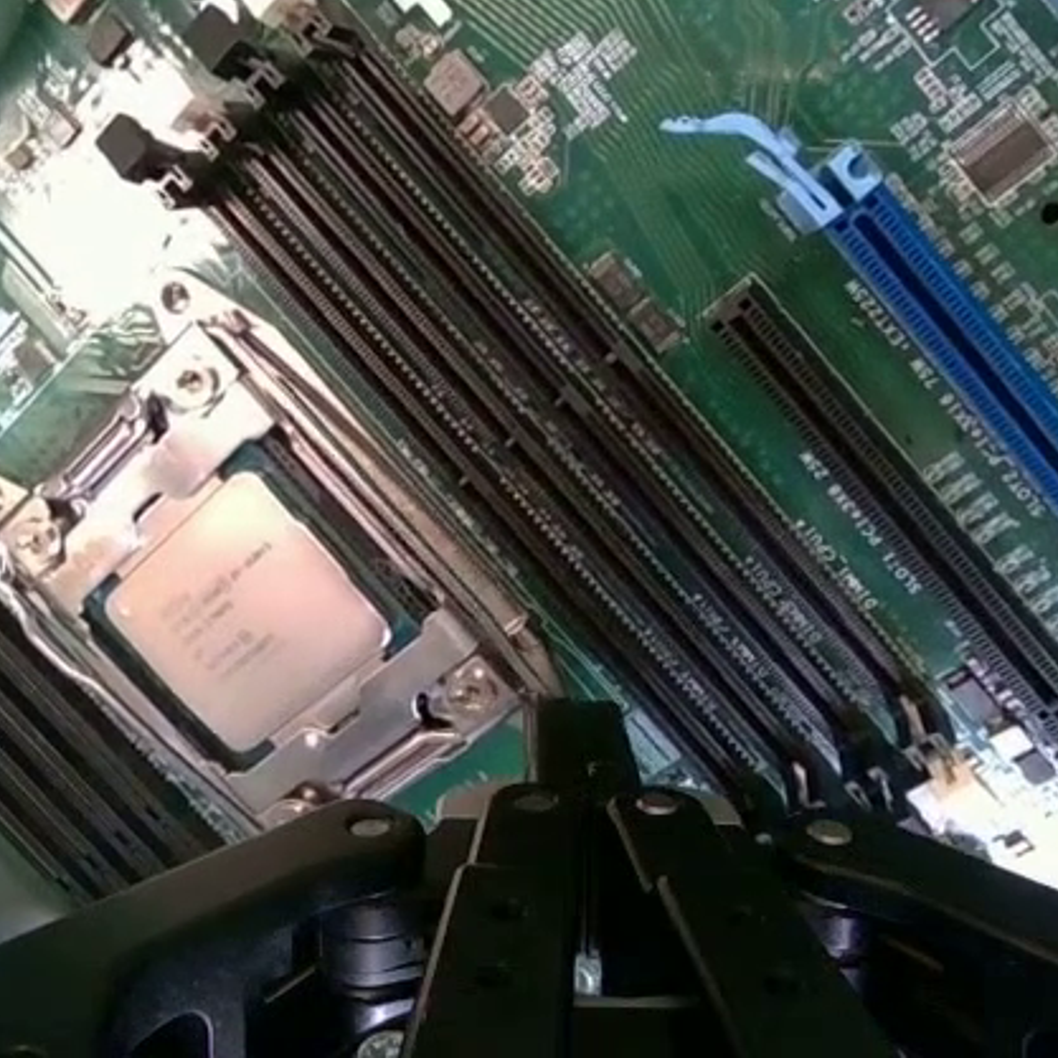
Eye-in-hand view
Q1. distance camera the metal-framed socket at (115, 478)
Use centimetres. A rough figure will do.
A1. 17 cm

Q2. Not the length, the width: how wide is the cpu at (249, 617) in centimetres? A rough figure will do.
A2. 4 cm

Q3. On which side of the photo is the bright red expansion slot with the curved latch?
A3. The slot with the curved latch is blue rather than red, and it is on the right side of the photo.

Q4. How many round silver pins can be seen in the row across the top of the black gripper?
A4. There are four round silver pins across the top of the gripper.

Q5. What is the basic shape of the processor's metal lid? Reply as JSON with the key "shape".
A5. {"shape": "square"}

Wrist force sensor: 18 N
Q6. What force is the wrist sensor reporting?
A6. The wrist force sensor is reporting 18 N.

